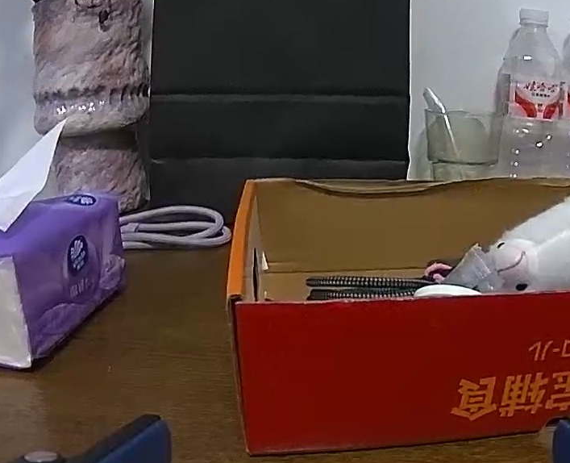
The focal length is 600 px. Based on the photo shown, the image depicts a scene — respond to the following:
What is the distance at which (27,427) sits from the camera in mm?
263

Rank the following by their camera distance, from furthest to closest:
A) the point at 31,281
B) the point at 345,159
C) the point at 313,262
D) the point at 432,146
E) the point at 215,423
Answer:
the point at 432,146, the point at 345,159, the point at 313,262, the point at 31,281, the point at 215,423

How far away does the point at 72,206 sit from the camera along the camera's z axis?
376 mm

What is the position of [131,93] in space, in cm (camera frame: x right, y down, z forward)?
(-16.4, -14.5, 61.3)

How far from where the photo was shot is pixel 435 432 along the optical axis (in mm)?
239

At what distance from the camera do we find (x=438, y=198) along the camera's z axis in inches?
17.33

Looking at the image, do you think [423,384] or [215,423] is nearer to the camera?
[423,384]

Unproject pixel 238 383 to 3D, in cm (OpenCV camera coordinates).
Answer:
(-1.9, 6.0, 23.3)

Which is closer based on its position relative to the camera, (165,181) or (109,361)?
(109,361)

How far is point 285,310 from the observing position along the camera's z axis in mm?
222

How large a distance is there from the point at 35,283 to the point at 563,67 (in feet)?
1.844

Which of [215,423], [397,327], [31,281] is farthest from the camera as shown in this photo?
[31,281]

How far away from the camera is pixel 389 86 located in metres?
0.552

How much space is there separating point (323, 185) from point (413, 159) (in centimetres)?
25.0

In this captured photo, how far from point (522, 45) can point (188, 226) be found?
0.399m

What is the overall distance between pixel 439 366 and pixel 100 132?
0.485 meters

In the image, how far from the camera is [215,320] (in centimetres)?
37.9

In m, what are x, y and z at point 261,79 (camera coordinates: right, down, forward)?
(-0.024, -0.146, 0.568)

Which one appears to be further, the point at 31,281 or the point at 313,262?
the point at 313,262

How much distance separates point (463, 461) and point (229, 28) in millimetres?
460

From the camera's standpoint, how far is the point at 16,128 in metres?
0.744

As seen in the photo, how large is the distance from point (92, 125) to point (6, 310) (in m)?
0.333

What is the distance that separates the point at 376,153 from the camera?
57.0cm
